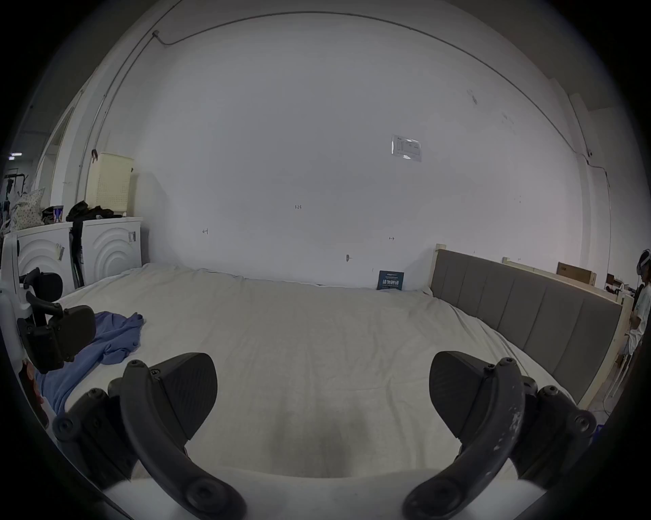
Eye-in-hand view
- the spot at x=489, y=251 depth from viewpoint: 47.8 inches
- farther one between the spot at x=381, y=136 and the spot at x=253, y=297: the spot at x=381, y=136
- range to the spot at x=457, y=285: 33.6 inches
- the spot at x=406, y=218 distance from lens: 46.0 inches
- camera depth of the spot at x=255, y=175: 43.2 inches
